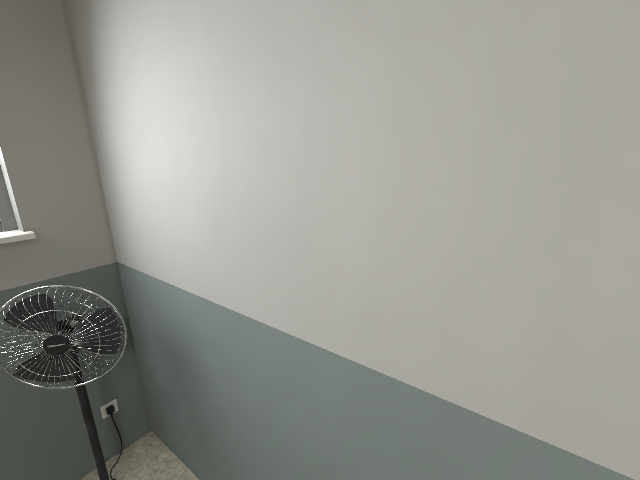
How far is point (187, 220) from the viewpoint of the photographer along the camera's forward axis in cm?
116.3

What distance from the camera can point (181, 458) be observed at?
1.752 m

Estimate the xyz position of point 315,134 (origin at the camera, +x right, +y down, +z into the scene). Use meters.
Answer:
(-0.010, -0.244, 0.738)

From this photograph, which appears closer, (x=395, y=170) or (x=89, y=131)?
(x=395, y=170)

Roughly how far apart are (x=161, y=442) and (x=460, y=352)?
1992 mm

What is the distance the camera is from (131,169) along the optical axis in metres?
1.345

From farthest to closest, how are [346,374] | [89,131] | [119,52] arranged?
[89,131] → [119,52] → [346,374]

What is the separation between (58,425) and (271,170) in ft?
5.745

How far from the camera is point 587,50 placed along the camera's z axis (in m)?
0.436

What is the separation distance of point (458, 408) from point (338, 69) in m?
0.756

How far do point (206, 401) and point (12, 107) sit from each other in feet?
4.784

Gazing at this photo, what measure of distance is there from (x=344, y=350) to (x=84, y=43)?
5.347ft

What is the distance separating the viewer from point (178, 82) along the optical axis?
3.320 ft

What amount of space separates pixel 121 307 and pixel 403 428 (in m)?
1.599

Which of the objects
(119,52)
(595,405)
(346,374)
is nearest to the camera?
(595,405)

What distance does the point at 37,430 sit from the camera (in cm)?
150.4

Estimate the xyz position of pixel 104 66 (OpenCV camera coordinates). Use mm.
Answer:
(-871, -701, 1288)

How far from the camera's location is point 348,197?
72.1cm

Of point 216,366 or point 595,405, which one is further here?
point 216,366

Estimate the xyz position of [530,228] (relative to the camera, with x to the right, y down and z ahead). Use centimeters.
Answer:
(34.5, -1.9, 52.2)

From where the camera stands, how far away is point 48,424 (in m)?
1.536

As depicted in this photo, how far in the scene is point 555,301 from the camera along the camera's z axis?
52.3 centimetres

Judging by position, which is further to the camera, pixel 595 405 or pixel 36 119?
pixel 36 119
